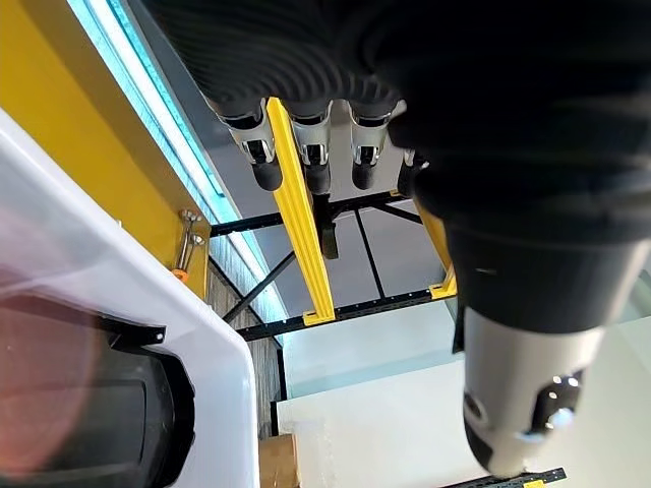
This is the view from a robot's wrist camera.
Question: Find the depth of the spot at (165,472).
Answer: The depth is 31.1 cm.

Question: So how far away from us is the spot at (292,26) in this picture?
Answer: It's roughly 6.9 cm from the lens.

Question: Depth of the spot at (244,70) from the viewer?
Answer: Approximately 8.5 cm.

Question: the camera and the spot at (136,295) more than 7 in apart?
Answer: Yes

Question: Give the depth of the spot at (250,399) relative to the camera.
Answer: 38.8 cm or so.

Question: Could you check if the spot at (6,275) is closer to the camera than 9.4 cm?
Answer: No

